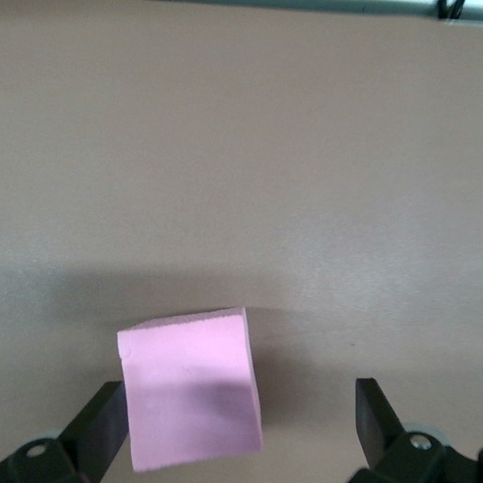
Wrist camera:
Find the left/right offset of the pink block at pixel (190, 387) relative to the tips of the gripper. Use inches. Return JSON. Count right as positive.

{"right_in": -1.0}

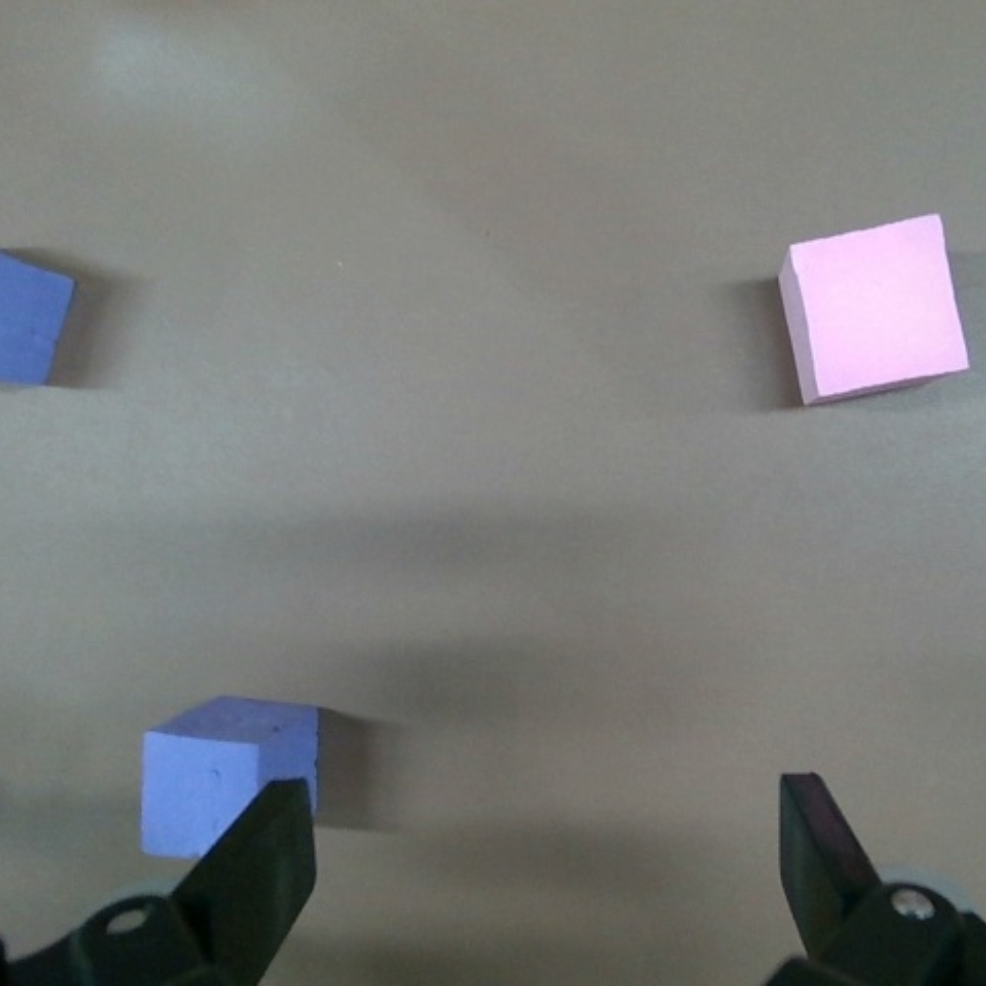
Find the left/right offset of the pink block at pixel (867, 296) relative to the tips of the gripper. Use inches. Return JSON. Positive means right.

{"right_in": 4.7}

